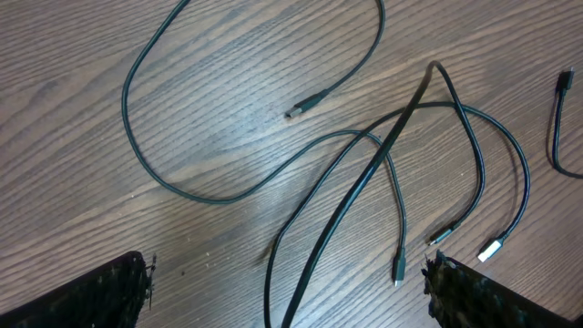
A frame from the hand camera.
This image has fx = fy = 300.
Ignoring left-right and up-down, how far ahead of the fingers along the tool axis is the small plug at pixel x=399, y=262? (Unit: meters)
0.163 m

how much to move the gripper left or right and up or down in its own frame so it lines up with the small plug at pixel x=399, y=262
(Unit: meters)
0.113 m right; 0.157 m down

